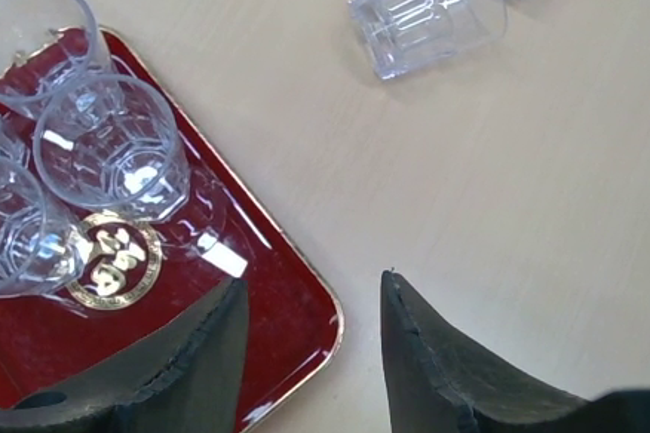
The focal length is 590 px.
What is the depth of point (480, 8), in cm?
36.1
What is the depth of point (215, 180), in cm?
32.6
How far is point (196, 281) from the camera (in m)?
0.317
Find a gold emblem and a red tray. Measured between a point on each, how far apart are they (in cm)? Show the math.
Gold emblem: at (125, 254), depth ≈ 32.0 cm
Red tray: at (15, 346), depth ≈ 30.6 cm
Gap in the image plane ≈ 7.1 cm
Depth gap = 32.0 - 30.6 = 1.4 cm
Straight-line distance = √(gap in the image plane² + depth gap²) = √(7.1² + 1.4²) = 7.2 cm
